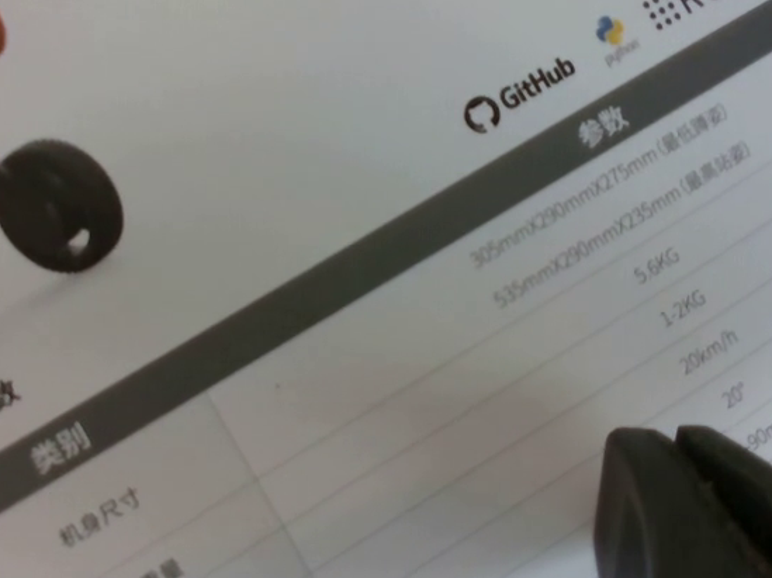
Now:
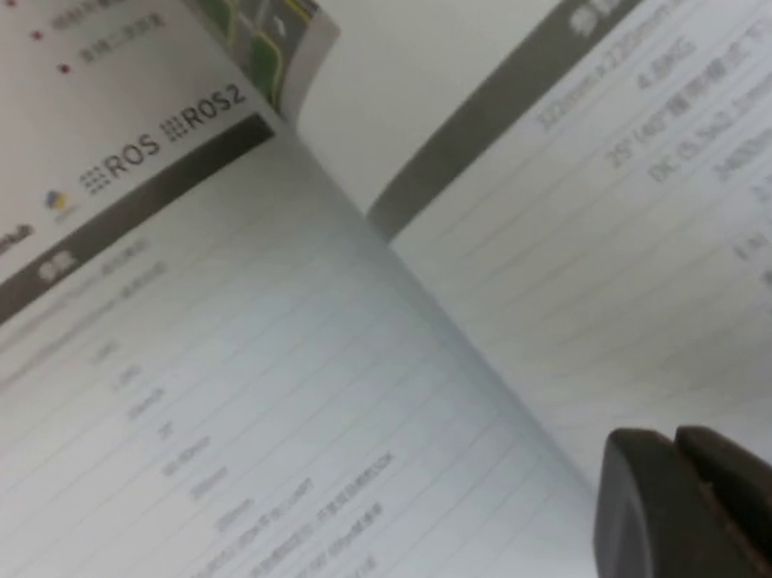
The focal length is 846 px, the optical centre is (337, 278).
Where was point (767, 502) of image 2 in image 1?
on the gripper
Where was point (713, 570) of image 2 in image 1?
on the gripper
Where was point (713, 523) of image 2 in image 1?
on the gripper
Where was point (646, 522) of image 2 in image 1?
on the gripper
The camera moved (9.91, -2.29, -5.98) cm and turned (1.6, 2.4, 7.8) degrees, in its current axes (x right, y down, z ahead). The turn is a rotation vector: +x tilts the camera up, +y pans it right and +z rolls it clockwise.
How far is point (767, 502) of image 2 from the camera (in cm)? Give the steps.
In image 1: it moves with the camera, so can't triangulate
Estimated depth ~ 8.9 cm
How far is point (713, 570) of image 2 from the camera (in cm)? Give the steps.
In image 1: it moves with the camera, so can't triangulate
Estimated depth ~ 7.7 cm
